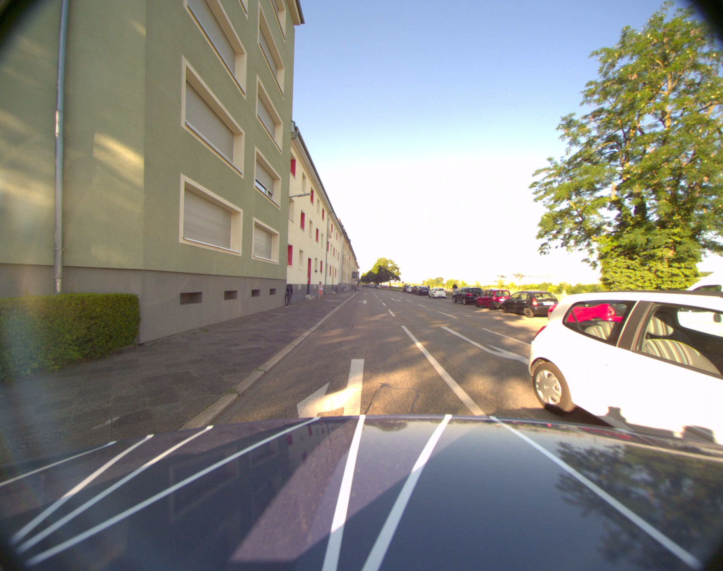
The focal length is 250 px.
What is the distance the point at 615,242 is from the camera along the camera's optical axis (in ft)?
48.4

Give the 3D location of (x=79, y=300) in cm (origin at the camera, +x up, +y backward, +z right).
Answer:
(-24, -482, -538)

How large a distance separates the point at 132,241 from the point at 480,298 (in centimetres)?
2093

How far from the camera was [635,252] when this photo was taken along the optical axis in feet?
46.1

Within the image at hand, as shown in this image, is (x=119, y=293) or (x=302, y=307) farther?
(x=302, y=307)

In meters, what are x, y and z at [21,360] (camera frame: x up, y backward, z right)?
(-0.95, -3.37, -4.53)

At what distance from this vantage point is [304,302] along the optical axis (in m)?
18.7

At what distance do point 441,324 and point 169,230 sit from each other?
377 inches

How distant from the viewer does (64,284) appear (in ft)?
15.4

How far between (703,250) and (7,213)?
25.6 m

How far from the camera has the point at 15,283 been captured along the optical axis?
4411mm

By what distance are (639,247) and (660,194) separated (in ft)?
10.5

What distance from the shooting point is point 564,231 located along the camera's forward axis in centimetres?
1588

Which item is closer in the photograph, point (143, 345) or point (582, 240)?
point (143, 345)

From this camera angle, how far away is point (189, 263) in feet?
22.2

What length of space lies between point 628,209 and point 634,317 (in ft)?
51.2

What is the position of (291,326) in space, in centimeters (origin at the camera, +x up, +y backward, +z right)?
(-144, -967, -273)

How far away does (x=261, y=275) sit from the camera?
37.6 ft

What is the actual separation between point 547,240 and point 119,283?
2293 cm

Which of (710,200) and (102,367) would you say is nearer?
(102,367)

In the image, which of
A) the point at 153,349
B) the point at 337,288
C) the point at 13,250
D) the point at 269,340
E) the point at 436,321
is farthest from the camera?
the point at 337,288

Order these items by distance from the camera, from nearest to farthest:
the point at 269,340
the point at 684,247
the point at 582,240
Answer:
the point at 269,340, the point at 684,247, the point at 582,240

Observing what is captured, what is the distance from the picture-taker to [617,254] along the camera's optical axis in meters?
15.1
